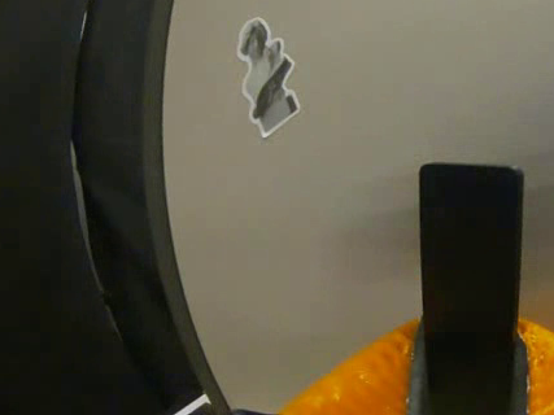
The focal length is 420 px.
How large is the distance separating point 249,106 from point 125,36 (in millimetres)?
717

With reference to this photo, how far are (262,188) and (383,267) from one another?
0.273 ft

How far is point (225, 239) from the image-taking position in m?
0.256

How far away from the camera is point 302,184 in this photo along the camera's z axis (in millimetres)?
228

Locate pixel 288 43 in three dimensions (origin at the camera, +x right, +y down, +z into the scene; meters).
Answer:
(0.001, -0.099, 0.214)

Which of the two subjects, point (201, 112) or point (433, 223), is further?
point (201, 112)

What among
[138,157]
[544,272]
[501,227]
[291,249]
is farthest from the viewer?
[138,157]

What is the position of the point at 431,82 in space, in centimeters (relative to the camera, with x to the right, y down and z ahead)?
(7.6, -7.2, 19.0)

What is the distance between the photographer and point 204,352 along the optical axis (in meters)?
0.290

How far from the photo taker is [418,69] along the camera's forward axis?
0.191m

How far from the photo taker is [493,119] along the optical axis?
7.18 inches

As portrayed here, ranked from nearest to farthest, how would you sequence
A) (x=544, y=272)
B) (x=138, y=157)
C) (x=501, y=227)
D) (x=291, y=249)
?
(x=501, y=227) < (x=544, y=272) < (x=291, y=249) < (x=138, y=157)

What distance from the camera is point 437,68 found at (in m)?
0.187

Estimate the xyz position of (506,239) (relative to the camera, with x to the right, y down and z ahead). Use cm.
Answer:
(6.1, 1.1, 10.1)

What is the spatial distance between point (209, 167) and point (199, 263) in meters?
0.070

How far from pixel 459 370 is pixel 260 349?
0.176 metres

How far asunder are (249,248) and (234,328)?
70 mm

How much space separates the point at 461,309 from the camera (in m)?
0.112

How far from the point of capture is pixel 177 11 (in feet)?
0.777

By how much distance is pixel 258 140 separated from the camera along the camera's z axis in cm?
23.2

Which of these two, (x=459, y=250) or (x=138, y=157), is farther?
(x=138, y=157)

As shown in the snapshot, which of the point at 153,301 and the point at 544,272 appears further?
the point at 153,301

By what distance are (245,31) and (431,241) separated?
0.177 m
